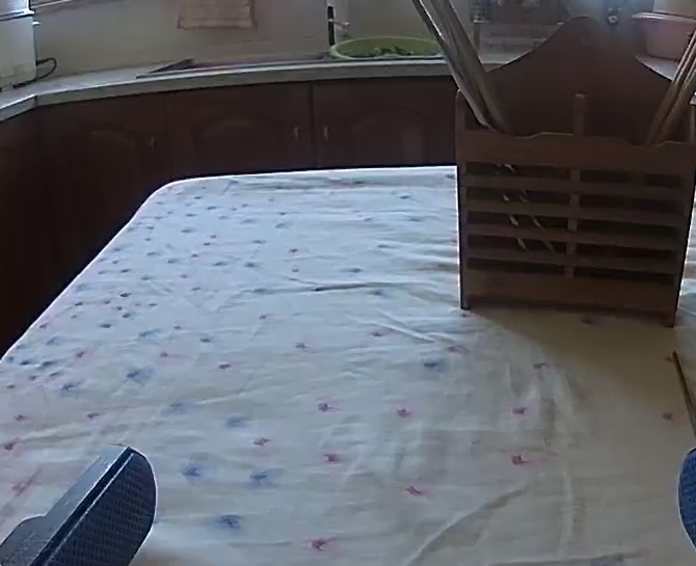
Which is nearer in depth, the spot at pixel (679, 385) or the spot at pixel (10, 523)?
spot at pixel (10, 523)

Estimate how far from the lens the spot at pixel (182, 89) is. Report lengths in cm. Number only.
141.5

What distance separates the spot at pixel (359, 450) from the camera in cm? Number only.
28.4

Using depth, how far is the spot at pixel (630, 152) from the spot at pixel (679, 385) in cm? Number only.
13.5

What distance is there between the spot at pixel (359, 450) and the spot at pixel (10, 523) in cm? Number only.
16.3

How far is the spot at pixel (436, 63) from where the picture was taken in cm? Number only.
138.3

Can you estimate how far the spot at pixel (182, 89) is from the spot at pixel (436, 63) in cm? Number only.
59.0

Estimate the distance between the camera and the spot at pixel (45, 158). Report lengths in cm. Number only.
149.2

